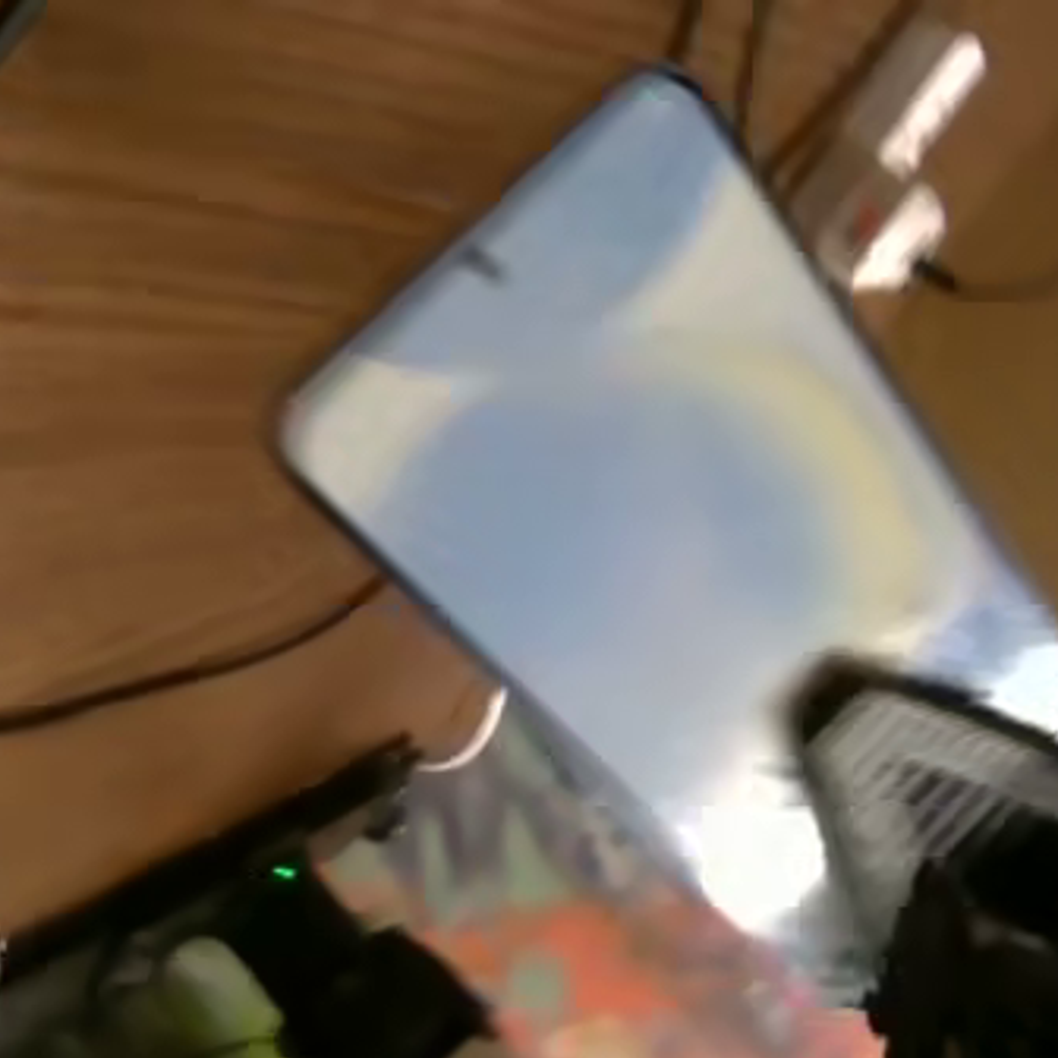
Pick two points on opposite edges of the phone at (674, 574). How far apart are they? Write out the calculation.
True size ≈ 7.0 cm
Edge pixels: (534, 707), (882, 379)
Apparent size = √((882 - 534)² + (707 - 379)²) = 478 px
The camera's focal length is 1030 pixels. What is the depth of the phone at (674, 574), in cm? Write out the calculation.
Depth = focal length · true size / apparent size = 1030 · 7.0 / 478 = 15.1 cm
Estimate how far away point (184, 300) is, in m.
0.24
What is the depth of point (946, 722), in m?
0.17
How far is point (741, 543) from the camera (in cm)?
15.1
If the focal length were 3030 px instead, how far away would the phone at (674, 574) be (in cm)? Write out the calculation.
Depth = focal length · true size / apparent size = 3030 · 7.0 / 478 = 44.4 cm
